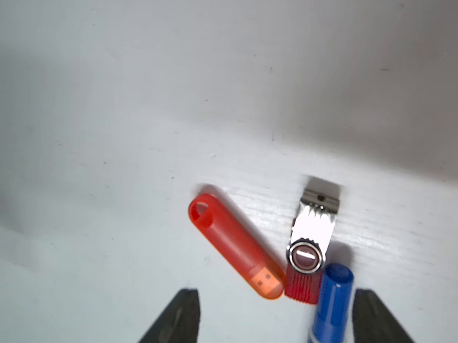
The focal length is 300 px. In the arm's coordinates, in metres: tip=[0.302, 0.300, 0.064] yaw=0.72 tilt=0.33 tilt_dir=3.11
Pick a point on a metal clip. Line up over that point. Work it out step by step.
Metal clip: pixel (312, 240)
Going straight down, the gripper lands at: (294, 222)
Error right in the image ~ 0.009 m
Error up in the image ~ -0.007 m
Image right, in the arm's axes = (cos(yaw), sin(yaw)) = (cos(0.72), sin(0.72)) = (0.752, 0.659)
Image up, in the arm's axes = (-sin(yaw), cos(yaw)) = (-0.659, 0.752)
Move = error right * image right + error up * image up = 0.009 * (0.752, 0.659) + (-0.007) * (-0.659, 0.752) = (0.011, 0.001) m
Goal = tip + move = (0.302, 0.300) + (0.011, 0.001) = (0.313, 0.301) m
Length of the move = sqrt(0.011**2 + 0.001**2) = 0.011 m
Lined up already (within 0.02 m)? 0.011 < 0.02, so yes
